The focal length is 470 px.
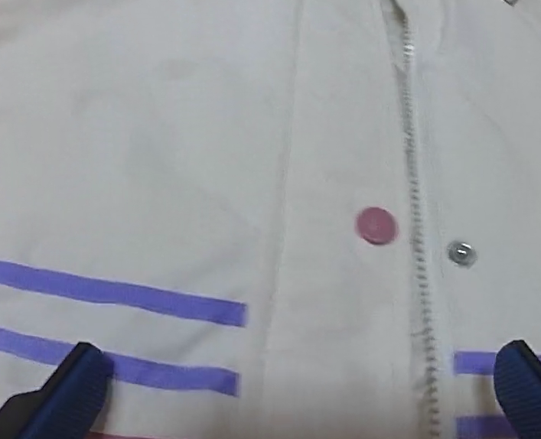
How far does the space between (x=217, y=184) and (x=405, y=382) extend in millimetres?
87

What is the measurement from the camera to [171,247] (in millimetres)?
142

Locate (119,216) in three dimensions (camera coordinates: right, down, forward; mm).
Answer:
(-48, -1, 146)

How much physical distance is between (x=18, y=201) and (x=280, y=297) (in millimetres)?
93

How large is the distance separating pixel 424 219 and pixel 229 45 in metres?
0.118

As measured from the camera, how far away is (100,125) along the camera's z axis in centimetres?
16.8

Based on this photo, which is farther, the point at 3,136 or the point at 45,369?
the point at 3,136

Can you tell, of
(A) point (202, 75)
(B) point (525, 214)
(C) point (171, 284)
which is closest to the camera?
(C) point (171, 284)

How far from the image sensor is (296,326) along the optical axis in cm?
13.1

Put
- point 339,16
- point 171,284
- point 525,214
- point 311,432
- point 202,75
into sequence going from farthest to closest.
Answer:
point 339,16 > point 202,75 > point 525,214 > point 171,284 > point 311,432

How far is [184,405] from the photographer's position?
0.114 meters

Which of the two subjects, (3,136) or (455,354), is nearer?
(455,354)

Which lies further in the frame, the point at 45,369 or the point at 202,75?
the point at 202,75

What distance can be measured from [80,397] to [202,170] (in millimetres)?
89

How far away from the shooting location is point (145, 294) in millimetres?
131

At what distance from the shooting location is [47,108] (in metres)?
0.169

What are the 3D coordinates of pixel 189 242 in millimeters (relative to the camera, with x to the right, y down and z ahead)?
(-25, 7, 143)

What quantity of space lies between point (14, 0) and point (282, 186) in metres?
0.171

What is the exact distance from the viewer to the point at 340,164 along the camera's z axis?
17.0 centimetres

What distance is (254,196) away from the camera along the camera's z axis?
0.157 m

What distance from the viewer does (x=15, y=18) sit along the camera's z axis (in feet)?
0.624

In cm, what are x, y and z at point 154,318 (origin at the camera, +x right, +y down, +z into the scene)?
(-3.3, 2.8, 12.7)

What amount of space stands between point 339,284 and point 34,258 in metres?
0.095
